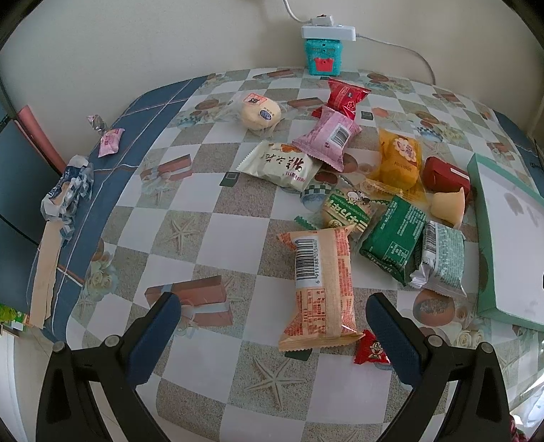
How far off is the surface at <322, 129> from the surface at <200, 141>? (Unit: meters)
0.192
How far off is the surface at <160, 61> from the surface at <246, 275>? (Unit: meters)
0.663
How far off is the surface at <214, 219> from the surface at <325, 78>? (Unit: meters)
0.396
